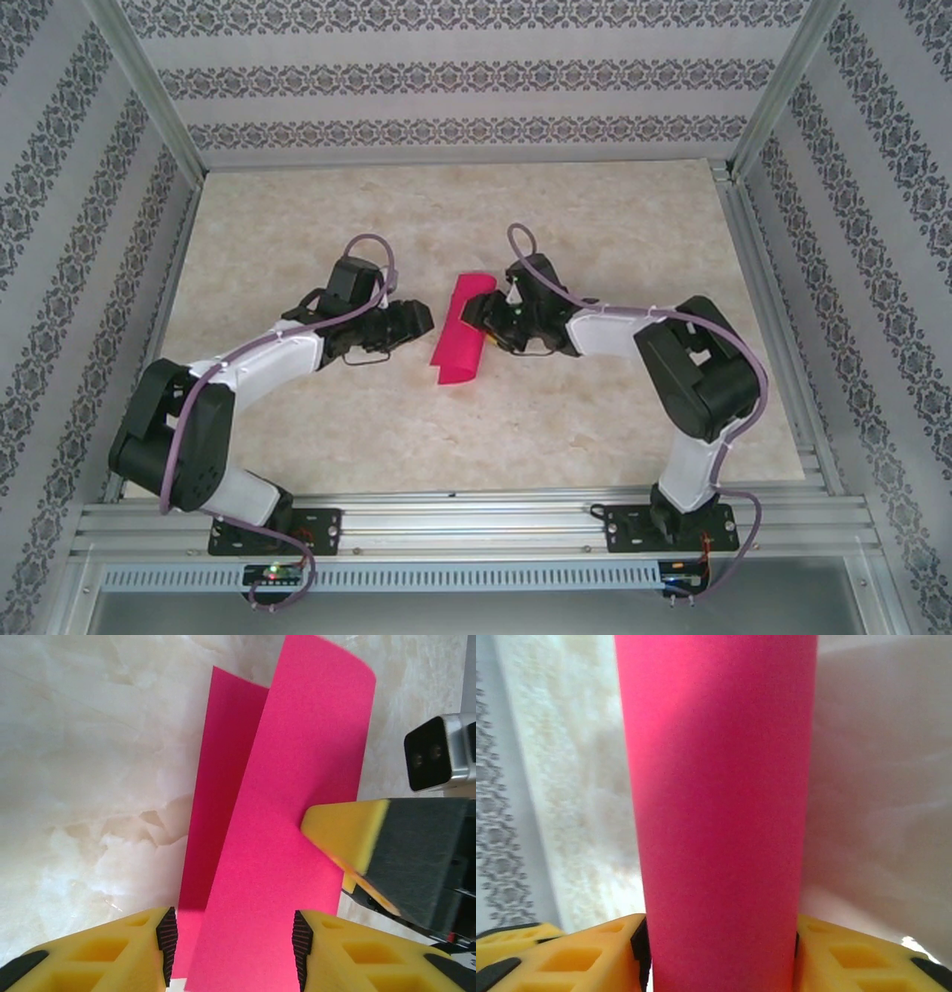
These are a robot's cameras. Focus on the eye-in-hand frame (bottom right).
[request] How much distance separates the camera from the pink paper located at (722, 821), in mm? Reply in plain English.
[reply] Seen from the camera, the pink paper located at (722, 821) lies at a depth of 61 millimeters.
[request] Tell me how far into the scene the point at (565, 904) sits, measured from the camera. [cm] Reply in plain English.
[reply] The estimated depth of the point at (565, 904) from the camera is 51.5 centimeters.
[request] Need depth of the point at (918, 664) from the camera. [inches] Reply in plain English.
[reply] The depth of the point at (918, 664) is 2.9 inches.
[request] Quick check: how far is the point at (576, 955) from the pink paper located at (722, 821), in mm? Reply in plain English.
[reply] From the point at (576, 955) to the pink paper located at (722, 821) it is 49 millimeters.
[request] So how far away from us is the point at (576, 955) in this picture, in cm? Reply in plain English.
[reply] Along the camera's viewing axis, the point at (576, 955) is 7.1 centimeters out.
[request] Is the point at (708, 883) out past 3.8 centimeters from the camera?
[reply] yes
